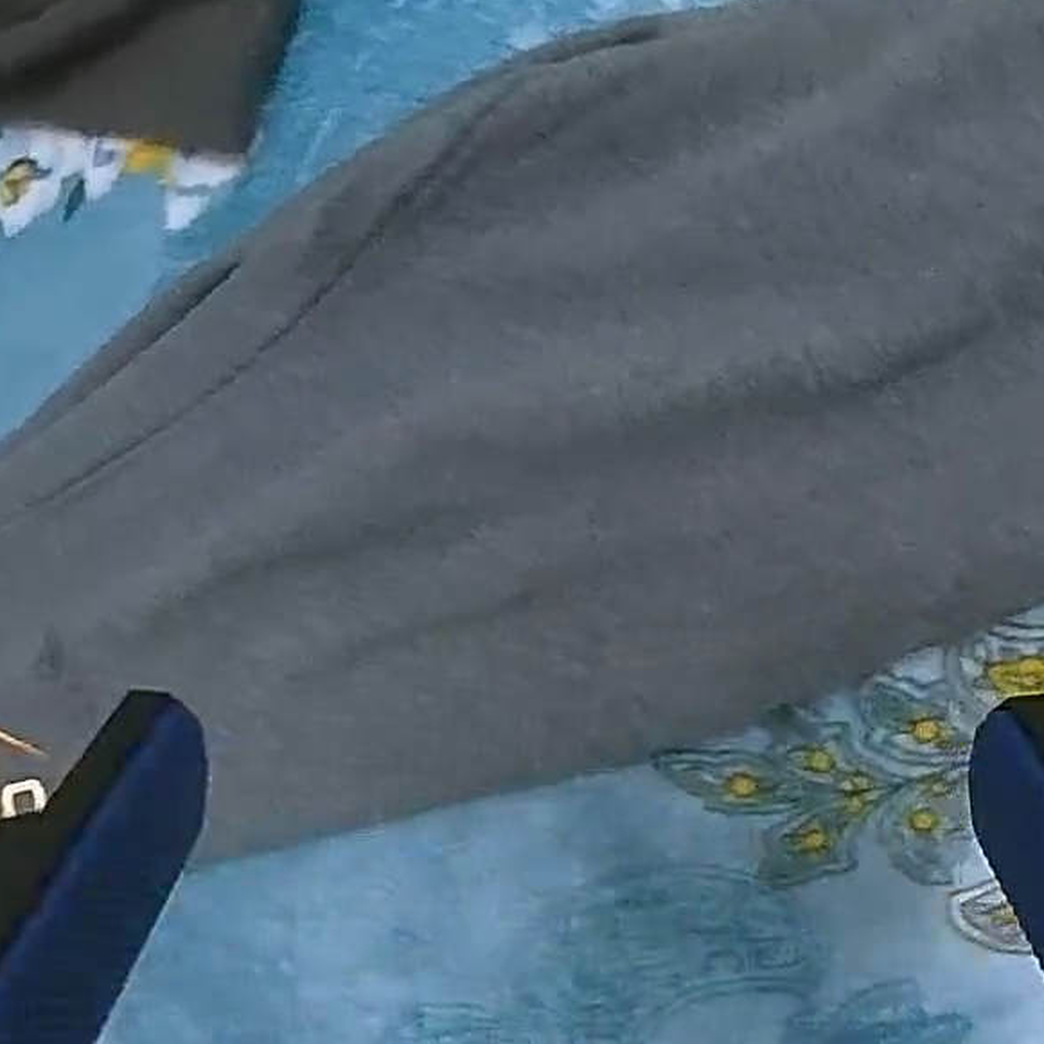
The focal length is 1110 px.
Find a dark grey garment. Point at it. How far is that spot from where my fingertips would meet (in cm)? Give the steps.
Where the fingertips would meet: at (571, 689), depth ≈ 12.9 cm
Dark grey garment: at (721, 360), depth ≈ 32.1 cm
Ahead = object depth - fingertip depth = 32.1 - 12.9 = 19.2 cm
Right of the fingertips ≈ 4.5 cm
Down from the fingertips ≈ -4.3 cm
Total distance = √(ahead² + right² + down²) = √(19.2² + 4.5² + (-4.3)²) = 20.2 cm
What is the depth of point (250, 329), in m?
0.365
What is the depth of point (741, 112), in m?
0.313
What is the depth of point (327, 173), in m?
0.350
